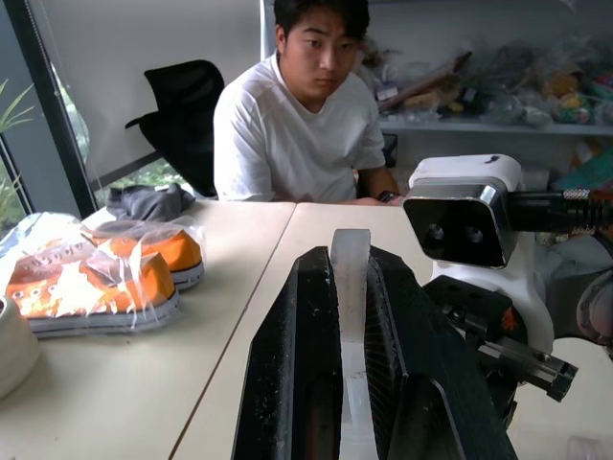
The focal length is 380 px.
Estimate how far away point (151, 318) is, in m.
0.420
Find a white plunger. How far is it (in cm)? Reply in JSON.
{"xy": [350, 307], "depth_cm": 9.6}
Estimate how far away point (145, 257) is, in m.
0.436
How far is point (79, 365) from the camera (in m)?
0.397
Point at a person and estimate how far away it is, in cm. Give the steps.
Location: (306, 126)
Endpoints: (218, 102), (374, 102)
Apparent size = 374 - 218 = 156 px
Physical size ≈ 40.6 cm
Distance = focal length * physical size / apparent size = 380 * 40.6 / 156 = 98.9 cm
